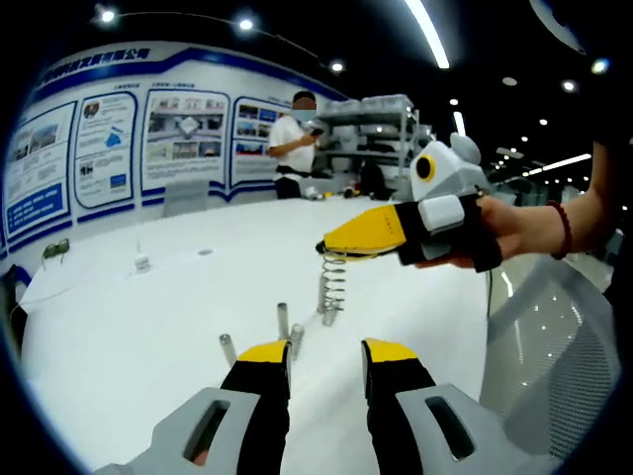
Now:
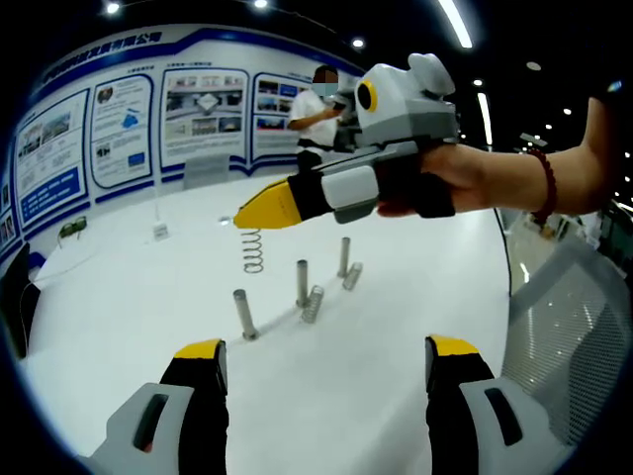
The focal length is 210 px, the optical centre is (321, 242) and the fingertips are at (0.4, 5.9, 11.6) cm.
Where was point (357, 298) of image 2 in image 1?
[338, 332]
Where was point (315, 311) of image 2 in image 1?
[297, 349]
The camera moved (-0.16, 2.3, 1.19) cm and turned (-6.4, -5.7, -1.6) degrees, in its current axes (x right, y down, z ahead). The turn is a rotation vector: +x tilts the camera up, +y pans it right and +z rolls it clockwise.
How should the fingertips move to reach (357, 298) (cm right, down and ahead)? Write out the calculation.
In image 1: (338, 332)
Lens distortion: too large to triangulate
Estimated depth ≈ 25.7 cm
Right of the camera ≈ 4.5 cm
Down from the camera ≈ 7.1 cm
From the fingertips = (right, down, depth) - fingertips = (4.5, 7.1, 25.7) - (0.4, 5.9, 11.6) = (4.1, 1.2, 14.1) cm
Would closing now pinch that exact spot? no
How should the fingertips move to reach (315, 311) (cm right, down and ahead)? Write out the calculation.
In image 1: (297, 349)
Lens distortion: too large to triangulate
Estimated depth ≈ 22.6 cm
Right of the camera ≈ -0.7 cm
Down from the camera ≈ 7.8 cm
From the fingertips = (right, down, depth) - fingertips = (-0.7, 7.8, 22.6) - (0.4, 5.9, 11.6) = (-1.1, 1.9, 11.0) cm
Would closing now pinch that exact spot? no
